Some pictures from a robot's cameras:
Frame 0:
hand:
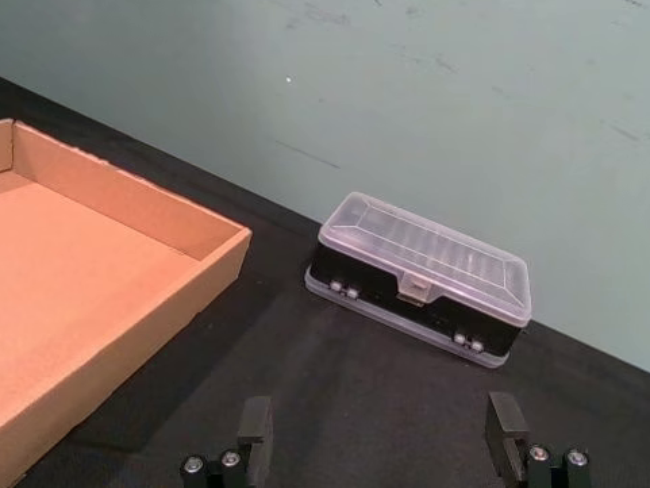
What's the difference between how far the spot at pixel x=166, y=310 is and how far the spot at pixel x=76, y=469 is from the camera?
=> 5.3 centimeters
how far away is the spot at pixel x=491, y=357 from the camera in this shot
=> 36.9 centimeters
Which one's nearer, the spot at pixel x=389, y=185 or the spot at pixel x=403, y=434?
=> The spot at pixel x=403, y=434
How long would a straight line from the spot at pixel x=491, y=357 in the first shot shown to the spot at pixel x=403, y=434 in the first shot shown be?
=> 10.3 centimeters
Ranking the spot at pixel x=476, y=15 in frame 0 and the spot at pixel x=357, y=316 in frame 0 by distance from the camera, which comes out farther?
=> The spot at pixel x=476, y=15 in frame 0
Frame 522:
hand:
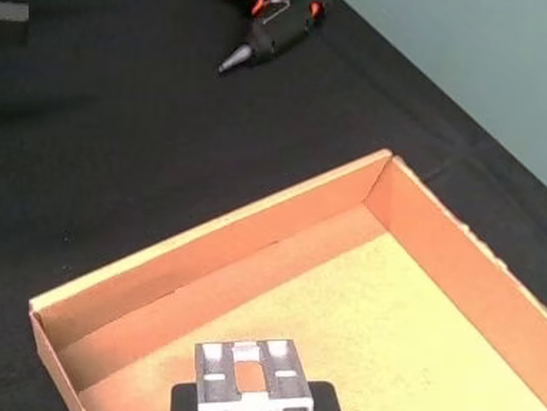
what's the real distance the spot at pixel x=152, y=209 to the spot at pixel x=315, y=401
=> 16.8 centimeters
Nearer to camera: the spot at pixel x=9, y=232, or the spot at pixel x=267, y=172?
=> The spot at pixel x=9, y=232
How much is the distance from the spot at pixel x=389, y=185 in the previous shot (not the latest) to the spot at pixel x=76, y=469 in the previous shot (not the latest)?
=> 56.6 centimeters
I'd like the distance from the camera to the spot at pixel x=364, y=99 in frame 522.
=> 40.0 centimeters
